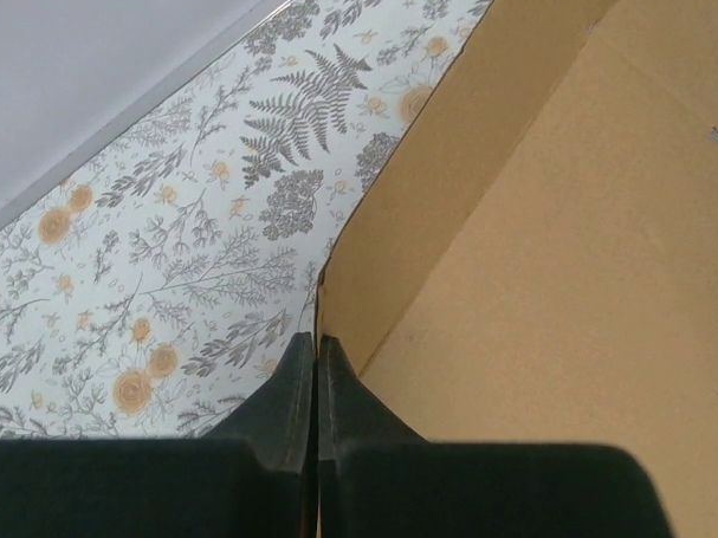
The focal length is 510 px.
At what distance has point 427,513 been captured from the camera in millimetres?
31

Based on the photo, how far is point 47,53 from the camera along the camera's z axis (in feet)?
1.463

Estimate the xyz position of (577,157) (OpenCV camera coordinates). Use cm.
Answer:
(8.0, -4.1, 19.3)

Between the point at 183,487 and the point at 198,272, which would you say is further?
the point at 198,272

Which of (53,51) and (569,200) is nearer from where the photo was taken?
(569,200)

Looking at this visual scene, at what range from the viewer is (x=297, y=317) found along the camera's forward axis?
0.423 metres

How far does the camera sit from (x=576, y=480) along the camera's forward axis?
0.033 meters

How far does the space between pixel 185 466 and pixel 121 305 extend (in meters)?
0.483

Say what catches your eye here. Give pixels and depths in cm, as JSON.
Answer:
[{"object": "table", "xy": [179, 264], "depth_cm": 46.1}, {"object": "paper box", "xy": [627, 299], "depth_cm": 19.6}]

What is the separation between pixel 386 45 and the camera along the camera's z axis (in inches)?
18.30

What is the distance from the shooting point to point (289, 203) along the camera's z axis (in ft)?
1.474

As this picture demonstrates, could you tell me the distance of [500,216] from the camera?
18.6 cm

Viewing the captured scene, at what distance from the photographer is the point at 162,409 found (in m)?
0.431

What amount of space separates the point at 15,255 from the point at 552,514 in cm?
60.7

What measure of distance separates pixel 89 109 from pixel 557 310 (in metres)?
0.515

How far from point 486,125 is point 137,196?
414mm

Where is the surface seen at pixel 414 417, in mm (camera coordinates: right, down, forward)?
(19, 52, 177)

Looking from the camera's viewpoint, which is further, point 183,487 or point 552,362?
point 552,362
